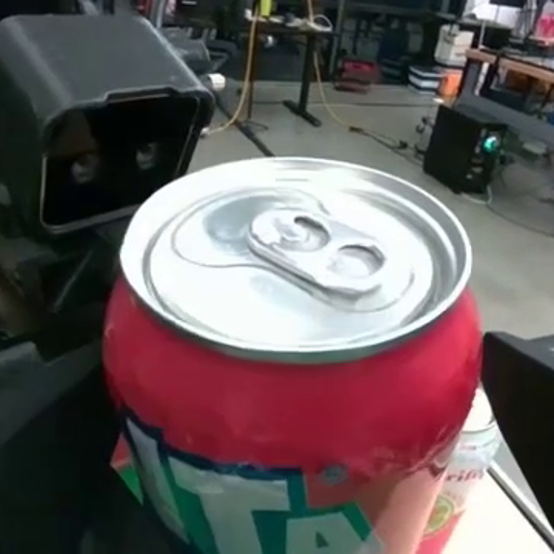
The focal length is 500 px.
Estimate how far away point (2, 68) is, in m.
0.111
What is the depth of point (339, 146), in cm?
374.8
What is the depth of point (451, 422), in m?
0.073
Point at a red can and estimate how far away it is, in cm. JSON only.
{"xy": [293, 340], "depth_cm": 6.4}
